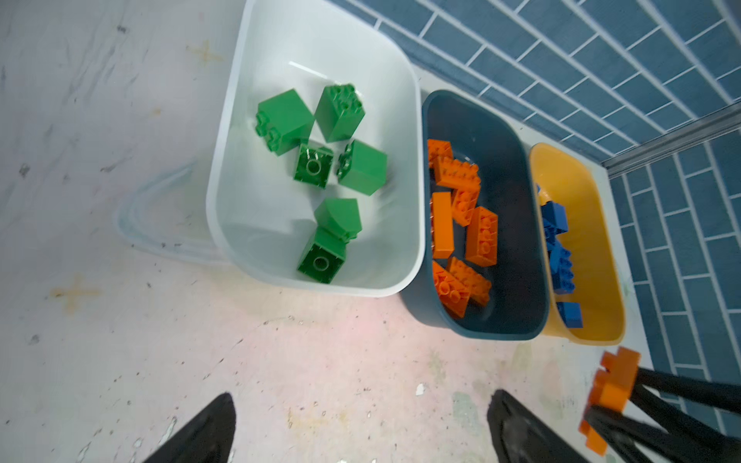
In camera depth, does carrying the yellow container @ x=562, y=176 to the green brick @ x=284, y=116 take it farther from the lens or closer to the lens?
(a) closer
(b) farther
a
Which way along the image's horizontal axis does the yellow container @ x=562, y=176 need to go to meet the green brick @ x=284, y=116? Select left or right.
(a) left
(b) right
a
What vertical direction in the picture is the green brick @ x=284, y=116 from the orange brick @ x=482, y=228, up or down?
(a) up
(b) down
a
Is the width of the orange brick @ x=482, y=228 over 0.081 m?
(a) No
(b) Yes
a
